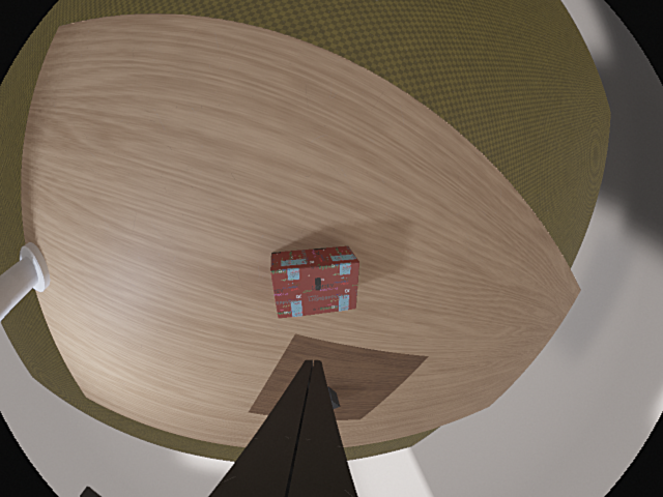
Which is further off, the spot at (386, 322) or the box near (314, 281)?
The spot at (386, 322).
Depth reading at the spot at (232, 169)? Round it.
8 in.
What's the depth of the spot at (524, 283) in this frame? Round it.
17 in.
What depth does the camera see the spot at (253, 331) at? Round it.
12 in.
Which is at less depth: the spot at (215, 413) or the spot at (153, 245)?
The spot at (153, 245).
